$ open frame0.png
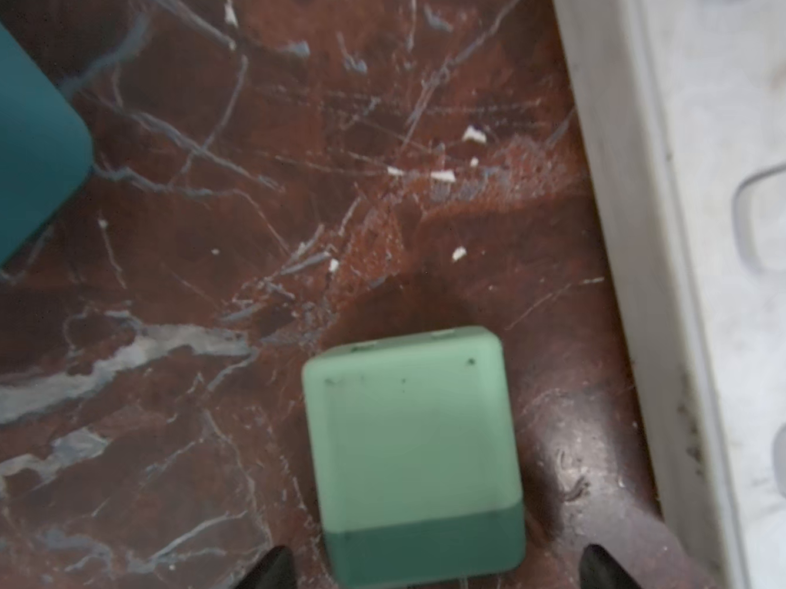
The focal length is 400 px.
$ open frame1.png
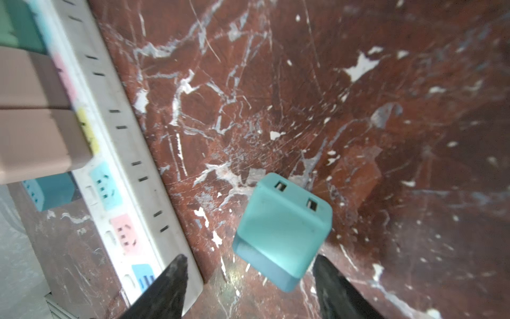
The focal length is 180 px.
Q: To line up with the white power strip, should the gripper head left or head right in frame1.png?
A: left
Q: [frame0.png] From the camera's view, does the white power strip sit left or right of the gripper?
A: right
